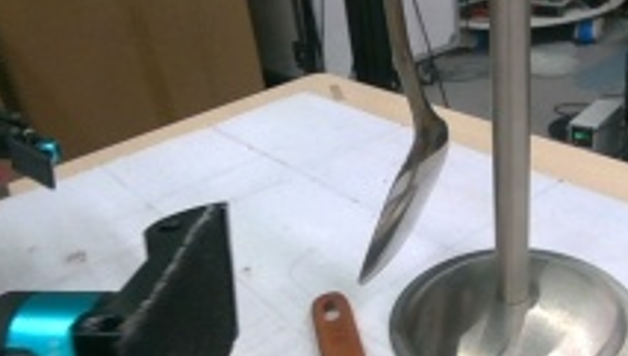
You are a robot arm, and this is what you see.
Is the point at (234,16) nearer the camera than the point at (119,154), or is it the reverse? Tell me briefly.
The point at (119,154), I think.
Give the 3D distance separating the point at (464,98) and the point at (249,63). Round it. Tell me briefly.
Close to 0.8 meters.
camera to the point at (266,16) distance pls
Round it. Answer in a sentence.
Its depth is about 2.5 meters.
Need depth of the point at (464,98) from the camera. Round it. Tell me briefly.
About 2.4 meters.
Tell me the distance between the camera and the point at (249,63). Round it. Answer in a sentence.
It's about 2.2 meters away.
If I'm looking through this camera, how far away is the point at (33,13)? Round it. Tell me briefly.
Looks like 1.8 meters.
